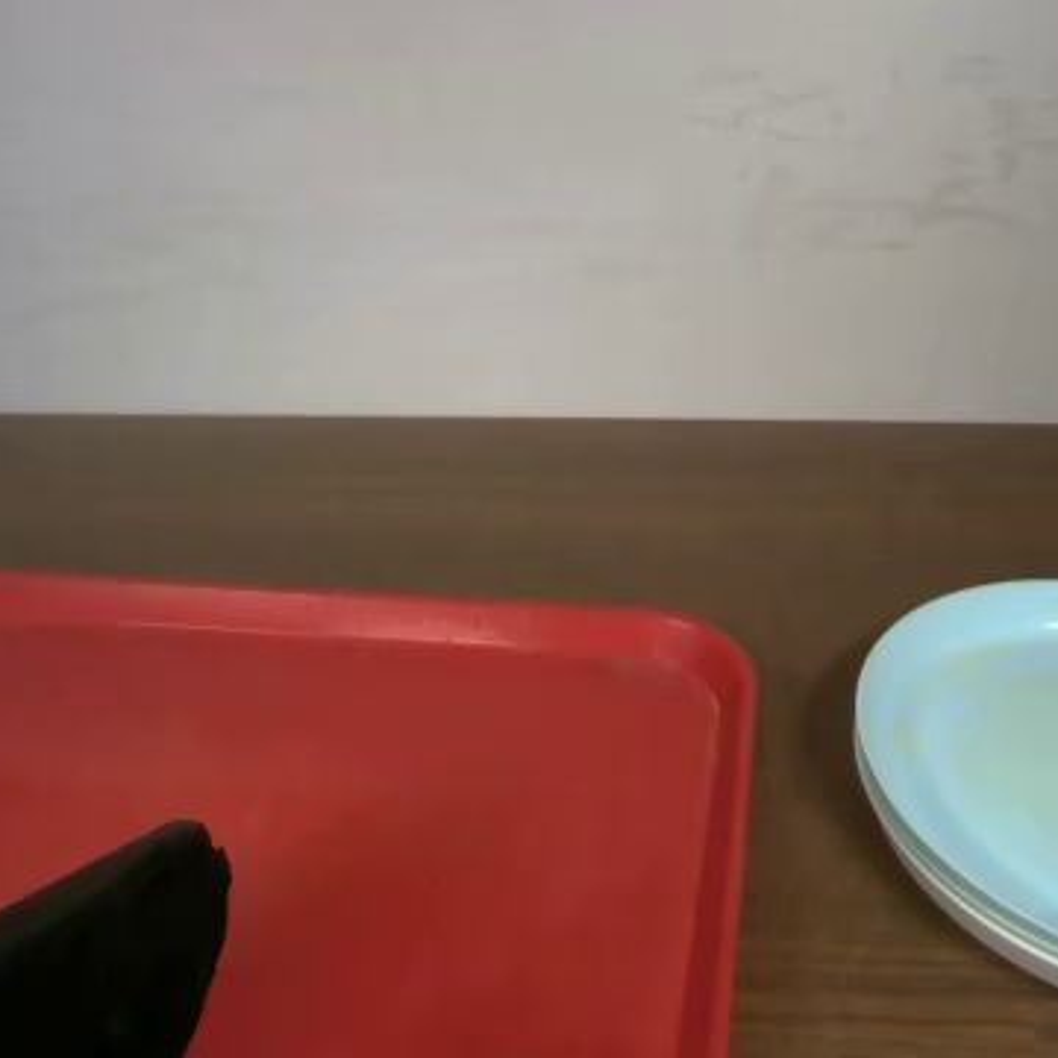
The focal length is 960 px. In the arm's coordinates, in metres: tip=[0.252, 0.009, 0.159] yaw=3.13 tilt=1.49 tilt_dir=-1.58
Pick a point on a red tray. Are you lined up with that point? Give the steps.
Red tray: at (456, 765)
Spot straight below the gripper: below the image
Offset right in the image ≈ -0.085 m
Offset up in the image ≈ 0.195 m
Image right, in the arm's axes = (cos(yaw), sin(yaw)) = (cos(3.13), sin(3.13)) = (-1.000, 0.012)
Image up, in the arm's axes = (-sin(yaw), cos(yaw)) = (-0.012, -1.000)
Move = offset right · image right + offset up · image up = -0.085 · (-1.000, 0.012) + 0.195 · (-0.012, -1.000) = (0.083, -0.196) m
Target = tip + move = (0.252, 0.009) + (0.083, -0.196) = (0.335, -0.187) m
Distance to move = √(0.083² + (-0.196)²) = 0.213 m
Lined up (within 0.02 m)? 0.213 ≥ 0.02, so no
